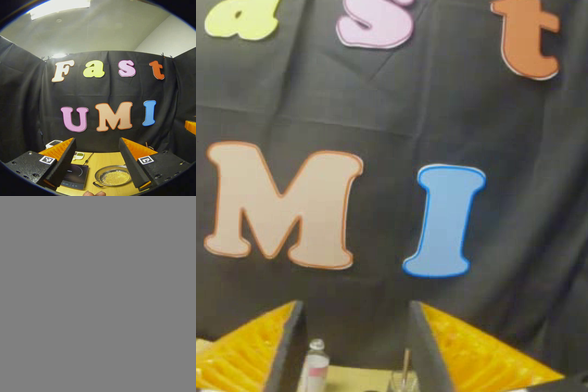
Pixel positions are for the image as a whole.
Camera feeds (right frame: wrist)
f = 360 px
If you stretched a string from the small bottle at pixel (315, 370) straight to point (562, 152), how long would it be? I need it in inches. Estimated: 32.3 in.
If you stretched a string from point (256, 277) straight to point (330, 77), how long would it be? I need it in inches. Estimated: 22.8 in.
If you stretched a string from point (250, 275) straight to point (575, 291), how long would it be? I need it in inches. Estimated: 33.5 in.
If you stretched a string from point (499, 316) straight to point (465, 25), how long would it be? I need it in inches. Estimated: 33.8 in.
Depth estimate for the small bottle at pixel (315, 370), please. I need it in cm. 66.1 cm, roughly.
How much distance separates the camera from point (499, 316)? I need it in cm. Depth: 86.0 cm.
